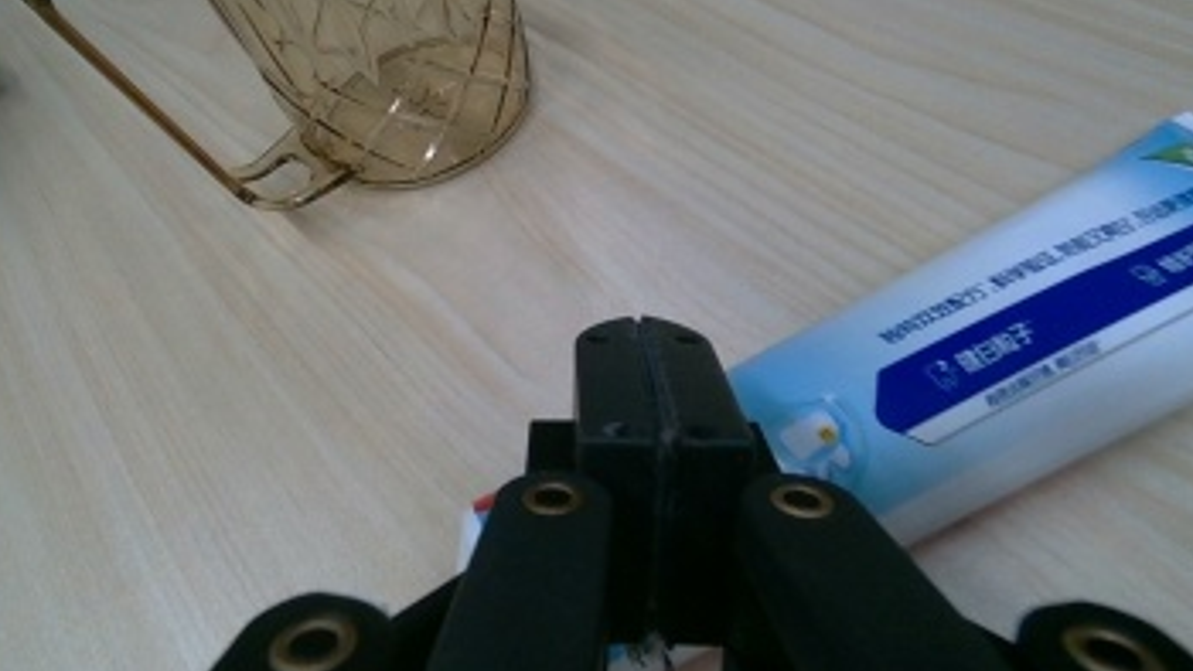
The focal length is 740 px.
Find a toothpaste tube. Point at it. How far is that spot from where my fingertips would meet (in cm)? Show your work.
Where the fingertips would meet: pixel (619, 366), depth ≈ 11.2 cm
Toothpaste tube: pixel (1102, 311), depth ≈ 12.8 cm
Forward = object depth - fingertip depth = 12.8 - 11.2 = 1.6 cm
Right of the fingertips ≈ 8.5 cm
Down from the fingertips ≈ -0.9 cm
Distance = √(forward² + right² + down²) = √(1.6² + 8.5² + (-0.9)²) = 8.7 cm
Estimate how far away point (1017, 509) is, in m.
0.14
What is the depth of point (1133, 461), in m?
0.14
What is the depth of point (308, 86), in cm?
18.3
